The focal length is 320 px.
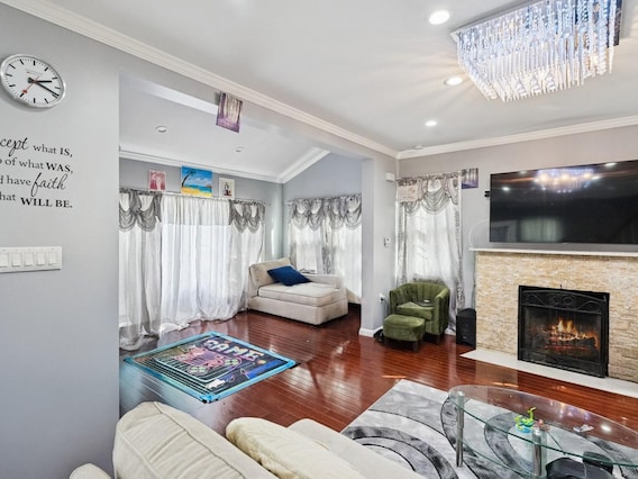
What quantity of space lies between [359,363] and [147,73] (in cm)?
318

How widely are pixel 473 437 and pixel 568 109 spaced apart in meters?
3.05

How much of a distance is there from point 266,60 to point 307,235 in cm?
426

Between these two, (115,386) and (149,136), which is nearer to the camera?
(115,386)

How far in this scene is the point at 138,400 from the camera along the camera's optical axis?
2.66 meters

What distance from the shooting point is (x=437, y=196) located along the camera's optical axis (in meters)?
4.37

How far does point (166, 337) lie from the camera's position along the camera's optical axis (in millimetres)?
4246

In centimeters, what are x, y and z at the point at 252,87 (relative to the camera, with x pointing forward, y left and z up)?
(257, 54, 124)

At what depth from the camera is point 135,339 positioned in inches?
159

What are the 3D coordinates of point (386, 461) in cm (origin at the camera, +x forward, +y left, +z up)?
(123, -26, -86)

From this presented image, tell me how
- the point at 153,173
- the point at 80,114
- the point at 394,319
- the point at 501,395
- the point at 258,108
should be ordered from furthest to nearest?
the point at 153,173, the point at 394,319, the point at 258,108, the point at 501,395, the point at 80,114

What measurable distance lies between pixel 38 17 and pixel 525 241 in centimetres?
444

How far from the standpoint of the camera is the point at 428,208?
14.6 ft

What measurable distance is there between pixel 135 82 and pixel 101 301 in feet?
4.63

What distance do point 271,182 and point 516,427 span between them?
5575mm

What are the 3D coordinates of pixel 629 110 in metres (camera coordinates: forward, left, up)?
(3.01, -2.98, 1.24)

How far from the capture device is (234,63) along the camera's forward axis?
87.8 inches

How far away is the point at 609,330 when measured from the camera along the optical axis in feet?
10.1

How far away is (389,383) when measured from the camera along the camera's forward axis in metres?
2.94

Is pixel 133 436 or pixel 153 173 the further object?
pixel 153 173

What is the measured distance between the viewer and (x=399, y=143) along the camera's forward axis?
4203 mm

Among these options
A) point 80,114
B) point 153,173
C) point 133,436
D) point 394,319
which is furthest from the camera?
point 153,173

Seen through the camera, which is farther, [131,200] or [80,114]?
[131,200]
